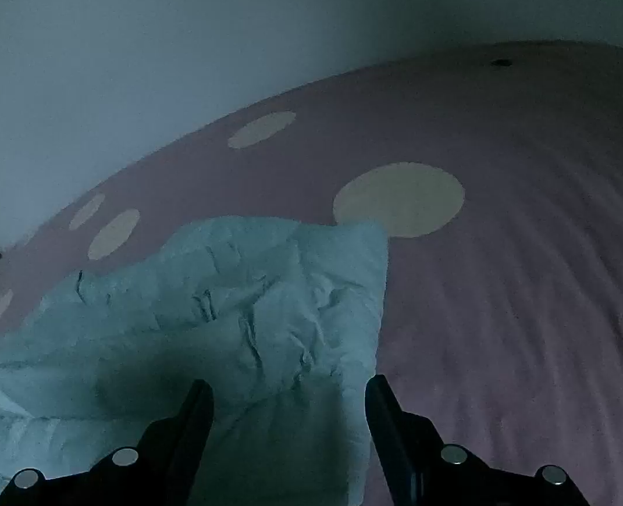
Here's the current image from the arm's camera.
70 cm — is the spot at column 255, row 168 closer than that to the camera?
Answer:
yes
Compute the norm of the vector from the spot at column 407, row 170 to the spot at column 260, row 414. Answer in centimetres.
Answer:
around 24.1 cm
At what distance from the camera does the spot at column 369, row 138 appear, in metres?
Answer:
around 0.373 m
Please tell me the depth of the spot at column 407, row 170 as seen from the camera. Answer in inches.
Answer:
around 12.2 in
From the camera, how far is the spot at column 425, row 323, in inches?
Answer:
around 7.8 in
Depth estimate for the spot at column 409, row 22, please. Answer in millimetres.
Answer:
around 493 mm
